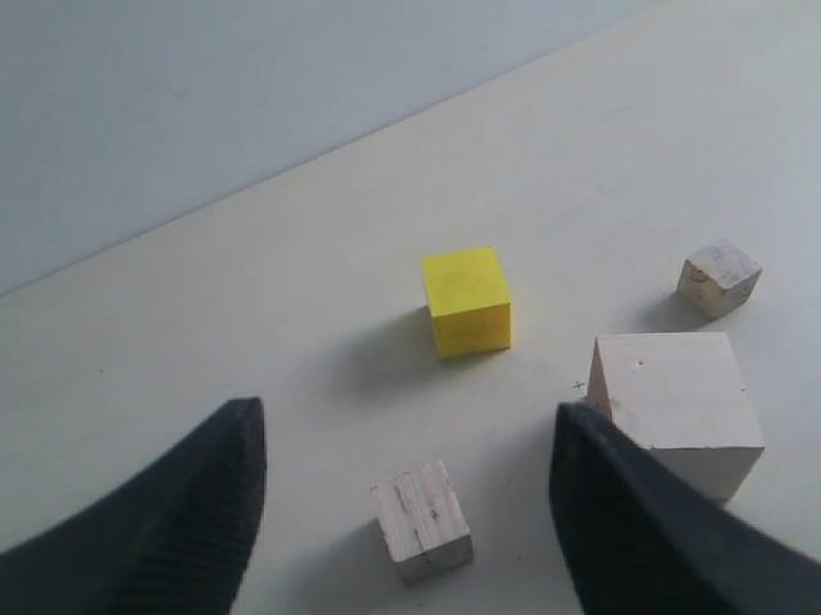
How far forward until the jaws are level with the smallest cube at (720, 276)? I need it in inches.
13.8
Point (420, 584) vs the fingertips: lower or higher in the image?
lower
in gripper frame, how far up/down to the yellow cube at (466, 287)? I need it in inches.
4.0 down
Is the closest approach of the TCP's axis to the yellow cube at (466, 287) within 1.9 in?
no
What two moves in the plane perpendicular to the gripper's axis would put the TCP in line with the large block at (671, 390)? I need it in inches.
6.1 right / 4.9 down
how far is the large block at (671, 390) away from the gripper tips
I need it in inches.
12.0
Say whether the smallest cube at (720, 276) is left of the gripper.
no
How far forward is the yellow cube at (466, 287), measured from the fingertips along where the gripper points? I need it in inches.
13.6
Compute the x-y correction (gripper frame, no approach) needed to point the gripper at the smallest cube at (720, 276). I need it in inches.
9.2 right / 3.7 down
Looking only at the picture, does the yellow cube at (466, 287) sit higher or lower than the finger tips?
higher
